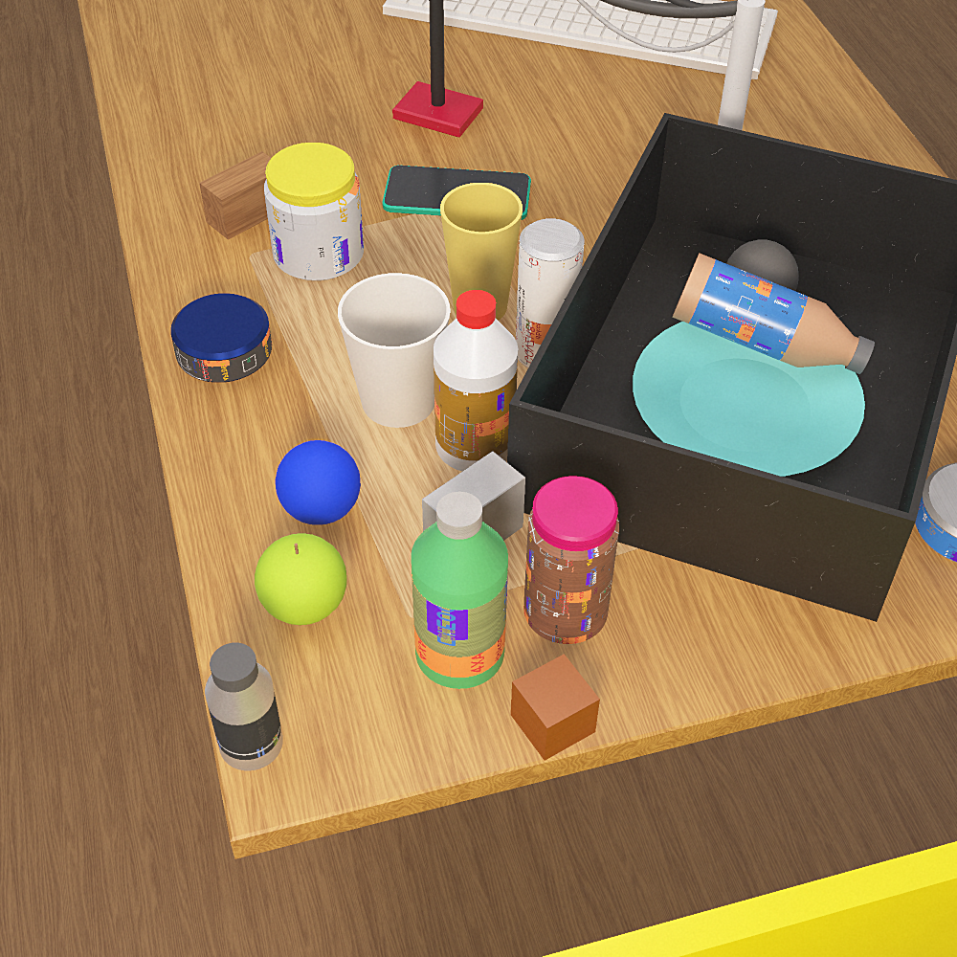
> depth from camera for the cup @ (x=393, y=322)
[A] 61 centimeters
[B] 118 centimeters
B
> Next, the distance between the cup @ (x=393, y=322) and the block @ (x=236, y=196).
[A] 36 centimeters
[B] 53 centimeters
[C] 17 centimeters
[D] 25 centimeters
D
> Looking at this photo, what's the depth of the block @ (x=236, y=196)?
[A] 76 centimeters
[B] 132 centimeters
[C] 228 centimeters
B
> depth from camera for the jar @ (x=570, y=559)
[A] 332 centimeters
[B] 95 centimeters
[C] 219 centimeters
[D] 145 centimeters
B
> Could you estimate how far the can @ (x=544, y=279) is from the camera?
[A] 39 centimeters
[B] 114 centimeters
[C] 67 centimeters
B
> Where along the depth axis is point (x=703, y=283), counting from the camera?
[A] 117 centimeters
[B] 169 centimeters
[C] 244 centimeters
A
